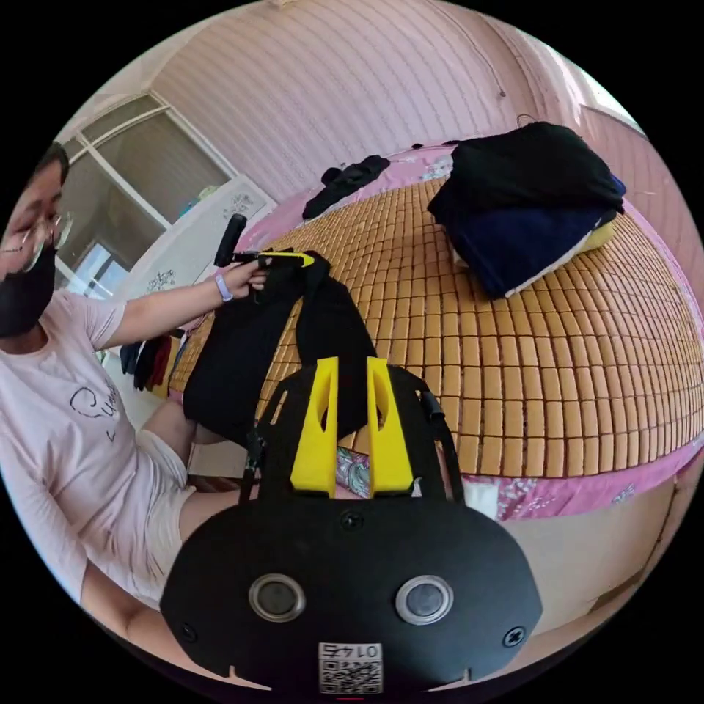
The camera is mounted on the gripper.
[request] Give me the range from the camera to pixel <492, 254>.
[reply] Depth: 212 millimeters.
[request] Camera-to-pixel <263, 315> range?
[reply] Roughly 504 millimeters from the viewpoint.
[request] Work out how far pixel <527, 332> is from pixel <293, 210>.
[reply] Roughly 1451 millimeters in a straight line.
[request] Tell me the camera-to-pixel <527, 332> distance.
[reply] Maybe 205 millimeters.
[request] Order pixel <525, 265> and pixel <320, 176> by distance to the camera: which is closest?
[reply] pixel <525, 265>
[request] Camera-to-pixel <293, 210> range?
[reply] Pixel <293, 210> sits about 1124 millimeters away.
